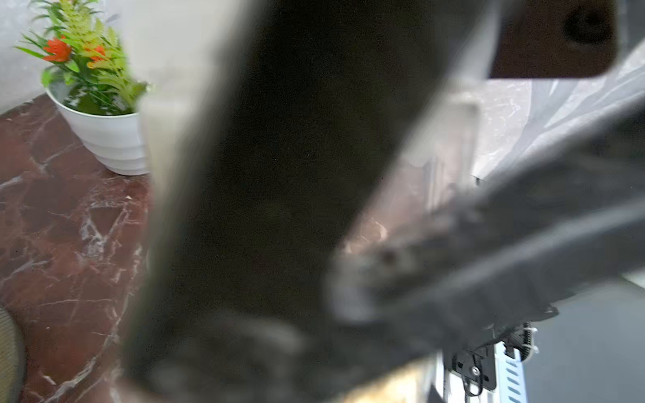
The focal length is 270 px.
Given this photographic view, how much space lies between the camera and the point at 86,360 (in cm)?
27.1

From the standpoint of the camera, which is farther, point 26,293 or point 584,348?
point 584,348

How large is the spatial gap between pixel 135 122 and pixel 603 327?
0.79m

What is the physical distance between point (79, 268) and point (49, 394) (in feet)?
0.40

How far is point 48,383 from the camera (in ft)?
0.83

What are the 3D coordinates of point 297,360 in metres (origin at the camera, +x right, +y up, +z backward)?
(-0.004, -0.021, -0.039)

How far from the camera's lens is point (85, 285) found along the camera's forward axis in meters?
0.31

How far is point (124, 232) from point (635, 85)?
0.80 m

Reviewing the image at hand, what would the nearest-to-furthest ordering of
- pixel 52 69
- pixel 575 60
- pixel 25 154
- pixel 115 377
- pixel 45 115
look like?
pixel 575 60 → pixel 115 377 → pixel 52 69 → pixel 25 154 → pixel 45 115

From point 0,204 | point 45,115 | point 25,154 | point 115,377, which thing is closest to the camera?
point 115,377

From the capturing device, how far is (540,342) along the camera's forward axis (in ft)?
1.42

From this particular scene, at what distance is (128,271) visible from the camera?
1.077 ft

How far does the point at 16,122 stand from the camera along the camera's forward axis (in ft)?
1.32

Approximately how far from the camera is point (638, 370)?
45.0 cm

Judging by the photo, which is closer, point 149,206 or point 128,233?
point 128,233

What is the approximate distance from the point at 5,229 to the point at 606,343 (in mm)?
885

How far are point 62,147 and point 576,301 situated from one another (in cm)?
88.6

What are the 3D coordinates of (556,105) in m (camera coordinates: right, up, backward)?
(0.419, 0.161, -0.502)

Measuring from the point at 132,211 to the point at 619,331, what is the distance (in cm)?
81.5

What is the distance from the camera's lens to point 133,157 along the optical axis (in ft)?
1.22

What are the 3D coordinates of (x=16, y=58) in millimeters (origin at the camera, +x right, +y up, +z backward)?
(-485, 212, -423)

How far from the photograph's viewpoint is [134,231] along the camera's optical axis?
1.174 feet
